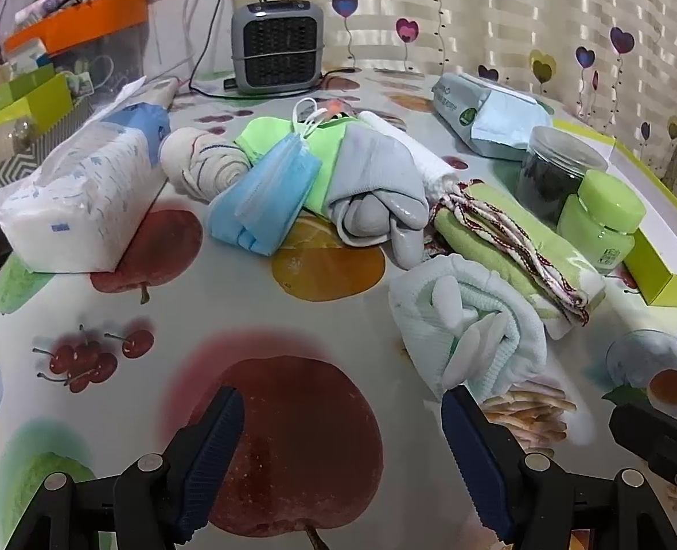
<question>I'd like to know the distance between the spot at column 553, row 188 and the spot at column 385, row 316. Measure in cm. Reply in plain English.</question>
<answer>~17 cm</answer>
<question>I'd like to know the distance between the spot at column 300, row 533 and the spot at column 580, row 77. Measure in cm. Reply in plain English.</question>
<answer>~84 cm</answer>
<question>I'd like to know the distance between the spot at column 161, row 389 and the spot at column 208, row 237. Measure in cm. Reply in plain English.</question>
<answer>~11 cm</answer>
